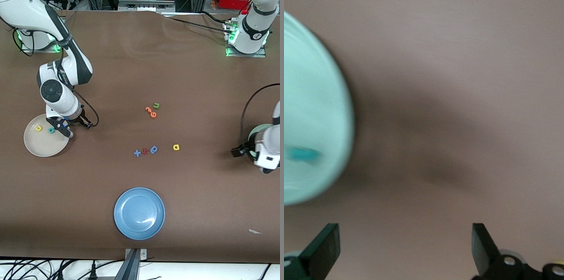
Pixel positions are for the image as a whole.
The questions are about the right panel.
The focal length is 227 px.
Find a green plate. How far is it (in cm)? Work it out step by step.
Position in the image: (320, 94)
Edge pixels: (293, 17), (293, 203)
Size in pixels = 203 − 17 = 186 px
Physical size ≈ 18.0 cm
Distance = focal length × physical size / size in pixels = 227 × 18.0 / 186 = 22.0 cm
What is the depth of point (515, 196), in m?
0.255
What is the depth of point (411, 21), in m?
0.200
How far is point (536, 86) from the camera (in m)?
0.215
